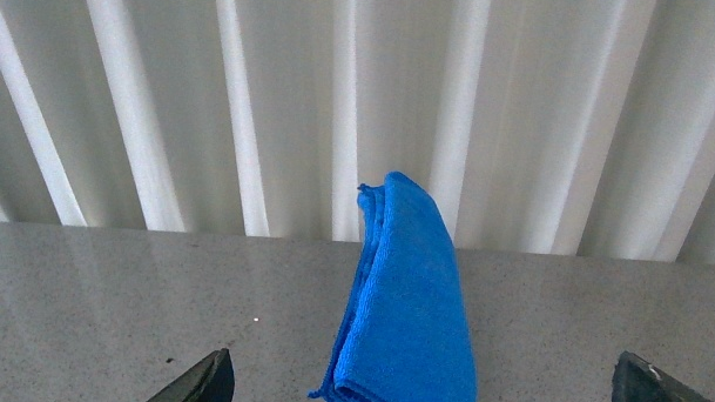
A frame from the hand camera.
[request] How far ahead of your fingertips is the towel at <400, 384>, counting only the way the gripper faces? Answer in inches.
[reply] 5.4 inches in the pointing direction.
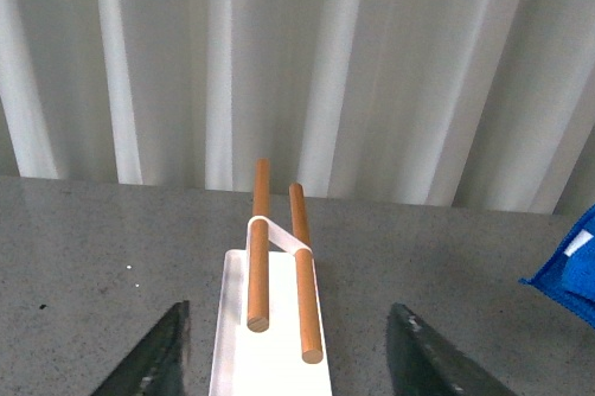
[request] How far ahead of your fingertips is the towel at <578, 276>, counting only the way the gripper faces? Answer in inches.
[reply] 8.2 inches in the pointing direction.
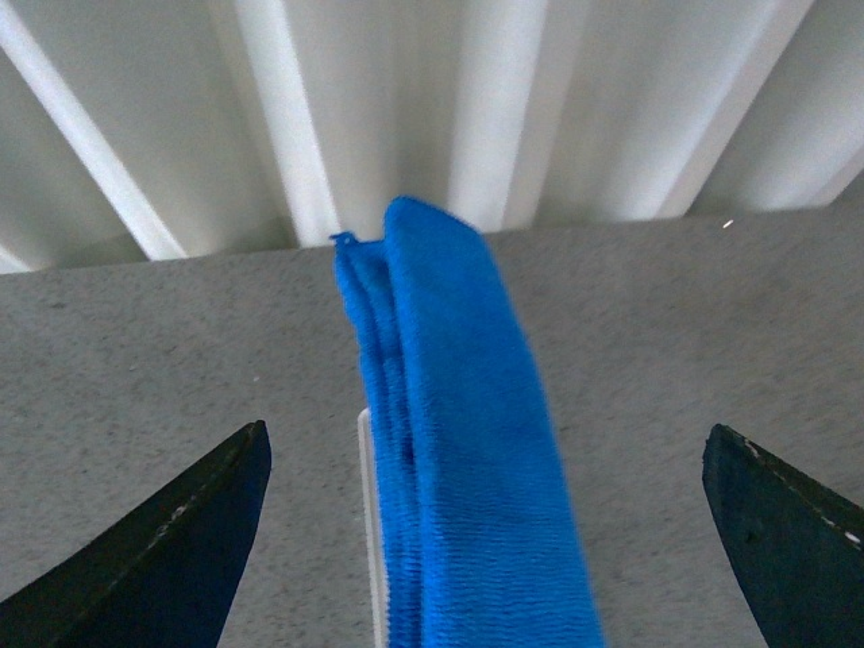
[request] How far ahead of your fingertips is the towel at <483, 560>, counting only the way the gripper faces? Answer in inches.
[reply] 2.2 inches in the pointing direction.
